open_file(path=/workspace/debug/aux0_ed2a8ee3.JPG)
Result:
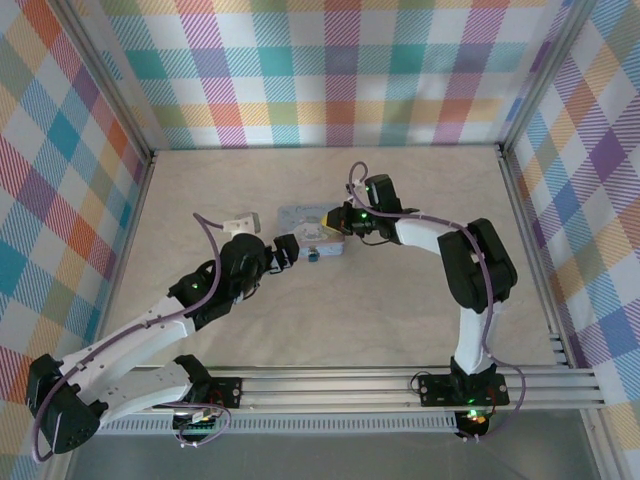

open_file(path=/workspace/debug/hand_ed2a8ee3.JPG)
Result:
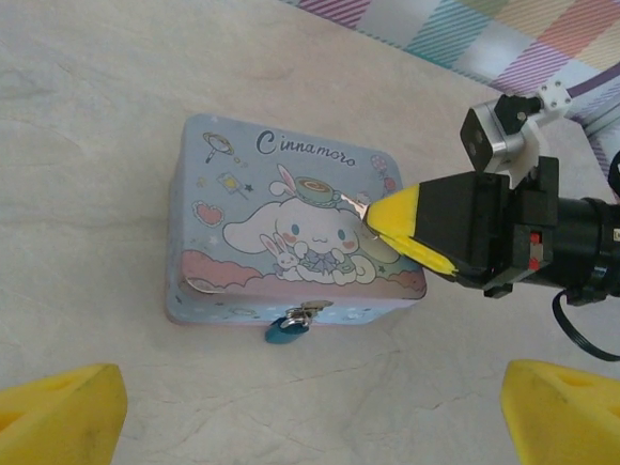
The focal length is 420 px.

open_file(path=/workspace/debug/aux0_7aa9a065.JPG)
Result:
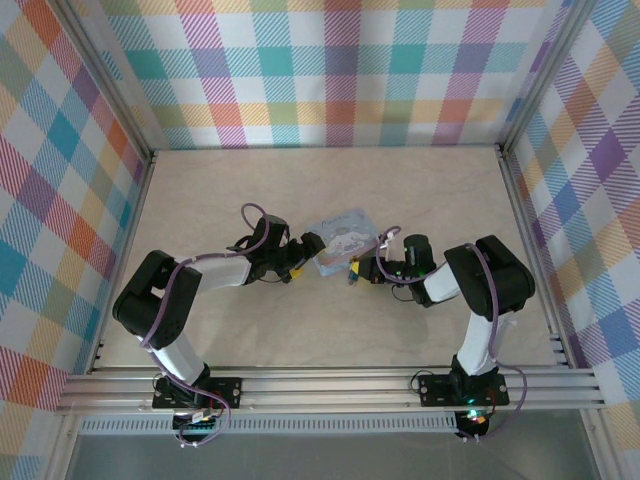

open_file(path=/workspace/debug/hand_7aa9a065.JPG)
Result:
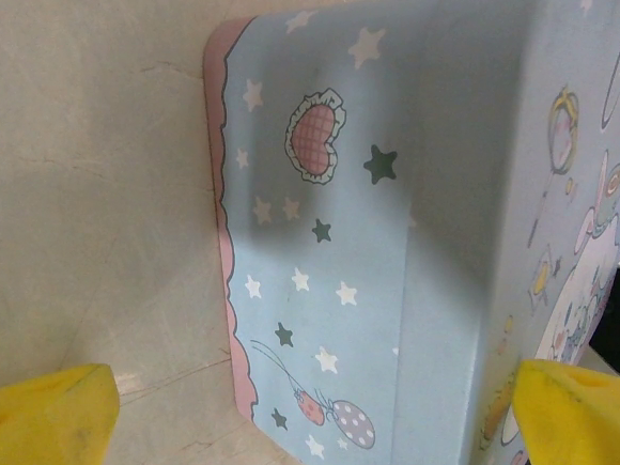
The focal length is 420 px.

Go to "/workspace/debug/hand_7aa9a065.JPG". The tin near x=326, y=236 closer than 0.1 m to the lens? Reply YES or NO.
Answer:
YES
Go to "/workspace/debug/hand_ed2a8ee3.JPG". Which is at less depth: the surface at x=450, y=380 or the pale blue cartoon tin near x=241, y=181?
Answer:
The pale blue cartoon tin near x=241, y=181.
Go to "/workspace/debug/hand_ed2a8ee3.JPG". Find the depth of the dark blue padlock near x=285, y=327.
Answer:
0.289 m from the camera.
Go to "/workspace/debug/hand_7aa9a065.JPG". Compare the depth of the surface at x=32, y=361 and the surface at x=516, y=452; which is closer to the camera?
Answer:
It looks like the surface at x=32, y=361 is nearer.
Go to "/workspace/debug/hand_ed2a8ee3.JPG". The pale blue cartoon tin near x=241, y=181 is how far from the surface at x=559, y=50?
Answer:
roughly 0.622 m
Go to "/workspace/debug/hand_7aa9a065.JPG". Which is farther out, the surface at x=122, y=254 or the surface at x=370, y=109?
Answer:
The surface at x=122, y=254 is farther.
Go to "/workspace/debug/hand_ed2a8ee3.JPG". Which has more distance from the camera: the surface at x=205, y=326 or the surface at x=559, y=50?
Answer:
The surface at x=559, y=50, it's more distant.
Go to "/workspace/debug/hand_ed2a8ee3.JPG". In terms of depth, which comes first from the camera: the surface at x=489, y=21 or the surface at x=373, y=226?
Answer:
Pretty sure it's the surface at x=373, y=226.
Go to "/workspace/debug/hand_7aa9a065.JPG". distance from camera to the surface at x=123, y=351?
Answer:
0.103 m from the camera.
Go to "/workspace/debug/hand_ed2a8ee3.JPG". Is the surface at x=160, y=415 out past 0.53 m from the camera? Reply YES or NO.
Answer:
NO
